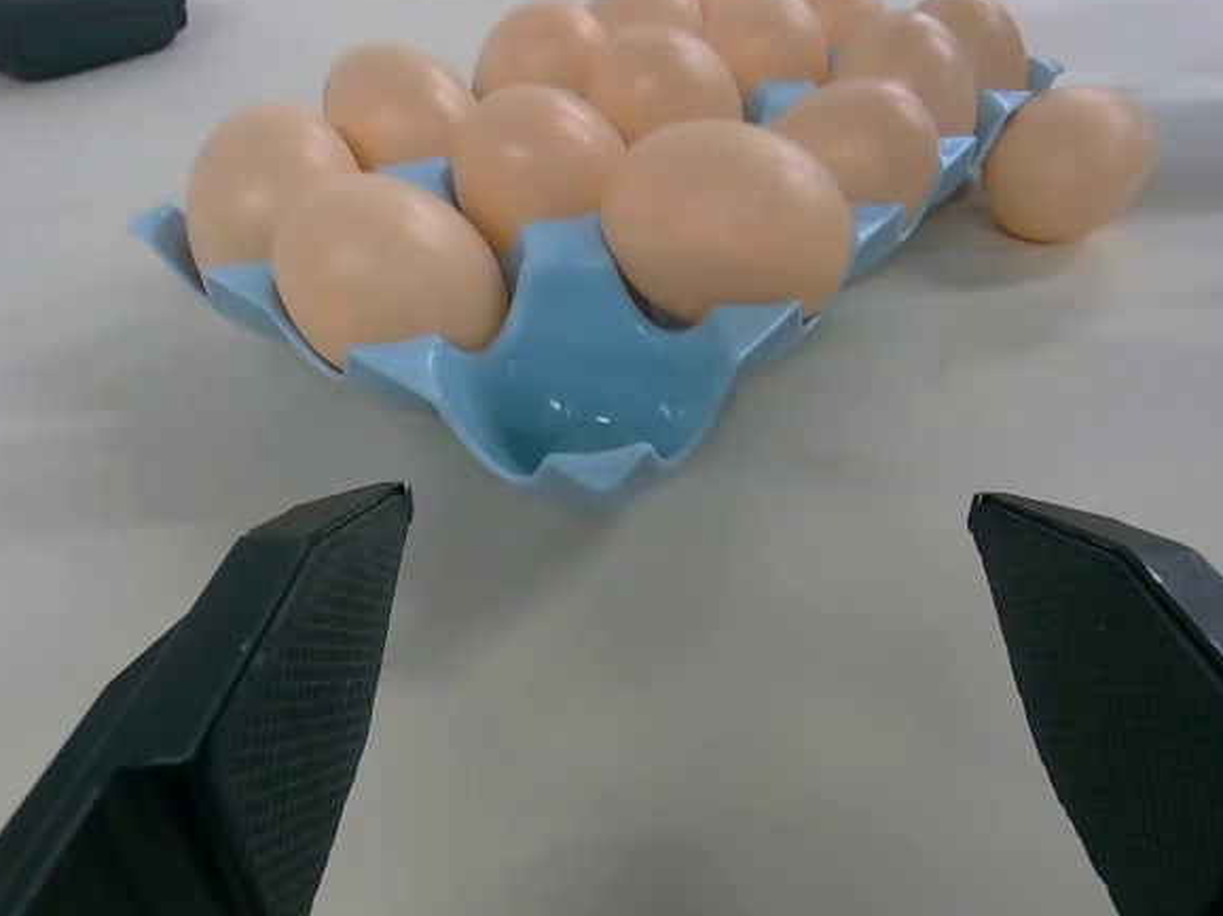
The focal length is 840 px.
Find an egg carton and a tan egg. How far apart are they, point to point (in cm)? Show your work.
Egg carton: at (589, 396), depth ≈ 15.0 cm
Tan egg: at (1069, 163), depth ≈ 20.2 cm
Gap across the image ≈ 13.0 cm
Depth gap = 20.2 - 15.0 = 5.2 cm
Distance = √(gap across the image² + depth gap²) = √(13.0² + 5.2²) = 14.0 cm
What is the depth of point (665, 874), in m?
0.099
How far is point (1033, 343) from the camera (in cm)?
19.1
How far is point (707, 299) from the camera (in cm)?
14.8
